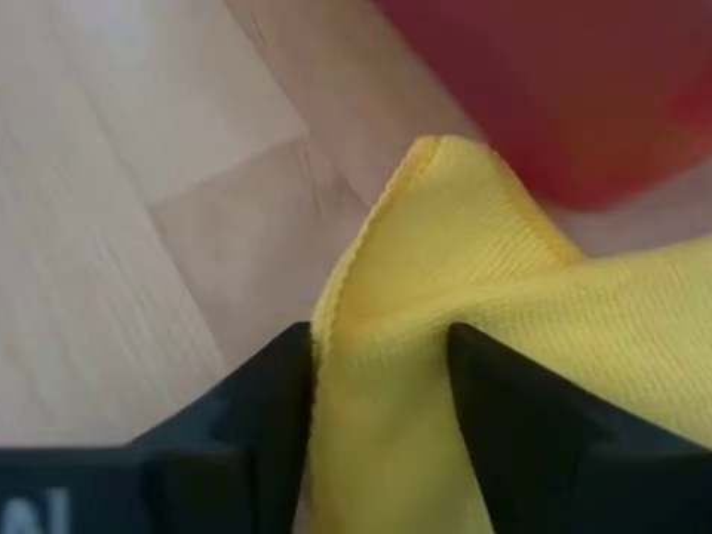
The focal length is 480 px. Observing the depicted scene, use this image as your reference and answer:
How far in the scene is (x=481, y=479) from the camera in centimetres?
9.6

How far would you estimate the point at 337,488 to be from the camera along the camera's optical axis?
9.3 cm

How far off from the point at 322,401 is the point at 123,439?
0.039 m

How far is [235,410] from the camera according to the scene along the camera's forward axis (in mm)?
66

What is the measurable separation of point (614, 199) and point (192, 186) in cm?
9.9

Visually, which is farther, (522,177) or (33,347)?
(522,177)

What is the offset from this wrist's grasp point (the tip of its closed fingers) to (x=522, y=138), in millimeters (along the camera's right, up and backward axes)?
(33, 51, -11)

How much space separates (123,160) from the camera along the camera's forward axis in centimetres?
10.9

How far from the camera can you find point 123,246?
0.339 ft

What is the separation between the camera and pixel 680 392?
10.0 centimetres

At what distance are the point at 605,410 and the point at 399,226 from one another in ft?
0.181

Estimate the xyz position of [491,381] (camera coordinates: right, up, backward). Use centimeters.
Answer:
(2.5, -2.1, -8.8)

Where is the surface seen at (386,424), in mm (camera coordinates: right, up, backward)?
(6, -32, -96)

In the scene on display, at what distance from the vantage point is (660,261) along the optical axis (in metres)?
0.107

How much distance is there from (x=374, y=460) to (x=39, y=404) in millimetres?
67

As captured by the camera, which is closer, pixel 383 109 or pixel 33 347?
pixel 33 347

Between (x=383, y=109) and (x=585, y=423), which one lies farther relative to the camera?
(x=383, y=109)

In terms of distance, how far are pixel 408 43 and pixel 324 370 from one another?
8.7cm

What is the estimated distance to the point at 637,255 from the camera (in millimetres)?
109

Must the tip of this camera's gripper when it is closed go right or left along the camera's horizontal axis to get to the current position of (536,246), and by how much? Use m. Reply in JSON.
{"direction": "right", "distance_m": 0.031}

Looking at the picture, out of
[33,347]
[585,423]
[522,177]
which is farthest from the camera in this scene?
[522,177]

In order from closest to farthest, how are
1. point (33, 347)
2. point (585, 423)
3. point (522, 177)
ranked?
point (585, 423), point (33, 347), point (522, 177)

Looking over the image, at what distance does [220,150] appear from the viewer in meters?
0.112

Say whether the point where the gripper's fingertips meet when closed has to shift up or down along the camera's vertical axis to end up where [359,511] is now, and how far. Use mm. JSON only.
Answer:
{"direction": "down", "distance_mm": 28}

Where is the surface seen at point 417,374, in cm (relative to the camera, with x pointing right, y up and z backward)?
(1.3, -2.2, -9.9)

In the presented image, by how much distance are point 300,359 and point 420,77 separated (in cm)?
8.0

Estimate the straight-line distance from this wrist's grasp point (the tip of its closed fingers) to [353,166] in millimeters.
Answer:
44
